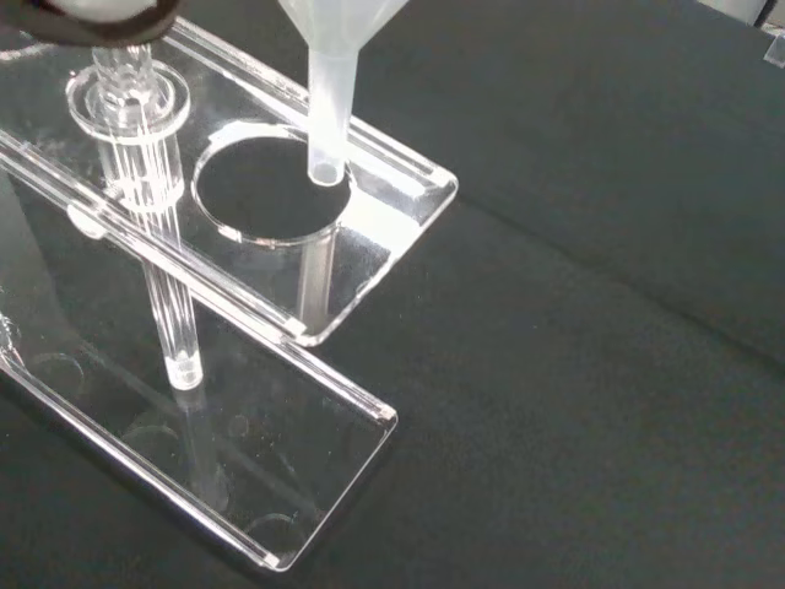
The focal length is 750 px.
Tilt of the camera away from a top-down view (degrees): 36
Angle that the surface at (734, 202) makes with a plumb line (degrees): 90
